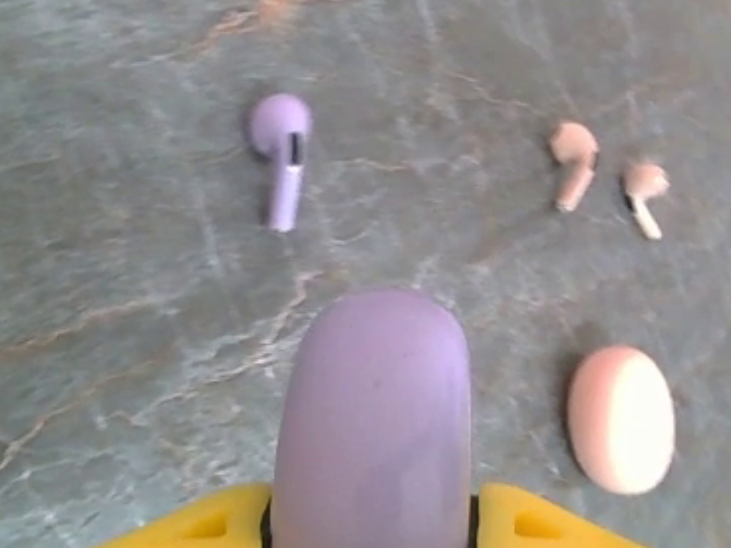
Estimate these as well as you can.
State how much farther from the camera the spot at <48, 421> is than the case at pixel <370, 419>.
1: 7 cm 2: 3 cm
1
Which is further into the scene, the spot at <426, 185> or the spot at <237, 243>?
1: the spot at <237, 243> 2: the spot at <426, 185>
2
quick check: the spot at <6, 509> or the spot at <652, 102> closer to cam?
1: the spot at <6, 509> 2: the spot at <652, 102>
1
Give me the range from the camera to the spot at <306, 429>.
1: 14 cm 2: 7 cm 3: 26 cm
2
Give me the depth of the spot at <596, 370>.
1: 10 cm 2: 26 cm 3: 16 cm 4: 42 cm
2
